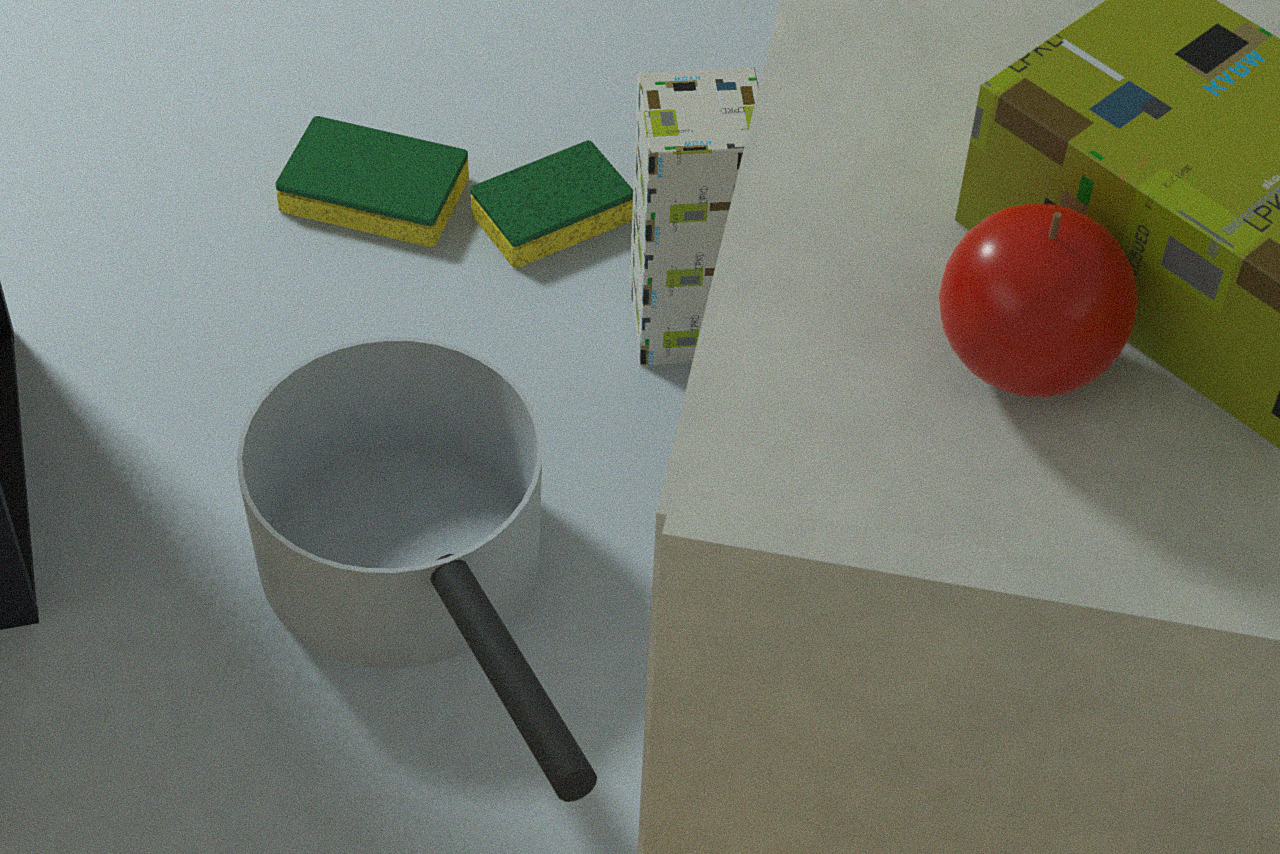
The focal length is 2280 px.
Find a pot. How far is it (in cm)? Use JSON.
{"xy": [399, 497], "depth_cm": 136.6}
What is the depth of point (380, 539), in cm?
134.5
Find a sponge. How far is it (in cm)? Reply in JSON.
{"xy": [373, 181], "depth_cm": 150.6}
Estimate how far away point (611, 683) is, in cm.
129.0
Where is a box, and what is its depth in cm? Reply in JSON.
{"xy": [683, 199], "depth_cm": 133.3}
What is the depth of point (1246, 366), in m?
0.75
